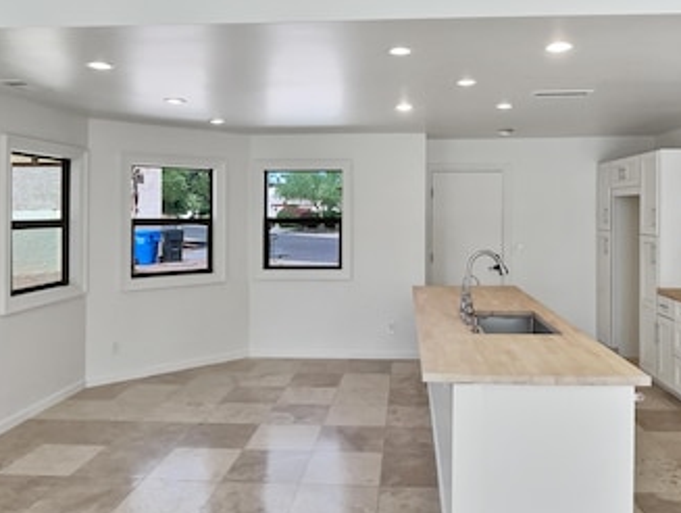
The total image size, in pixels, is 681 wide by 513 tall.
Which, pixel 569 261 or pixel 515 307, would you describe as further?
pixel 569 261

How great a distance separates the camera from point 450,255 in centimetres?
766

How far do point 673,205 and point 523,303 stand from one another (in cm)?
181

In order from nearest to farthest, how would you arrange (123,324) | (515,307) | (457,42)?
1. (457,42)
2. (515,307)
3. (123,324)

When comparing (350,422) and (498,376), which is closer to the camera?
(498,376)

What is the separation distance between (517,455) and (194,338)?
486 cm

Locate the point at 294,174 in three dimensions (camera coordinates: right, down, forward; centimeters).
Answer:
(-47, -85, 742)

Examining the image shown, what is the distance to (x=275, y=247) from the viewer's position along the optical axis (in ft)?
24.7

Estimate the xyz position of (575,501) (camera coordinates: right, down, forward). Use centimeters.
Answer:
(96, 99, 263)

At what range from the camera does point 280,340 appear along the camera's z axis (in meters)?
7.46

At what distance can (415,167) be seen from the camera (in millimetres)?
7154

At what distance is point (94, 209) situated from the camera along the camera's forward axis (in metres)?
6.18

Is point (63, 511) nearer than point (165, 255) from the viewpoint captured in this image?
Yes

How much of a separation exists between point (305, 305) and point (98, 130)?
2.65m

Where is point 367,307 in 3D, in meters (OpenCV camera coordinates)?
(0.30, 0.56, 7.32)

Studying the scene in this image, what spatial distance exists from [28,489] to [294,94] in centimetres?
300

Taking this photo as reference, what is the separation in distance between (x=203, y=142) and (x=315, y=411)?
3089mm

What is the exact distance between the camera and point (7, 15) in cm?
316

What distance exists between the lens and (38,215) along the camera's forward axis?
565cm

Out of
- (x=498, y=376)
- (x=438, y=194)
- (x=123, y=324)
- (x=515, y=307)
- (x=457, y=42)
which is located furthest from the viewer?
(x=438, y=194)

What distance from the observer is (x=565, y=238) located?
7.47 m

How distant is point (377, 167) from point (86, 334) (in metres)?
3.28

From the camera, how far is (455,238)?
7.64 metres
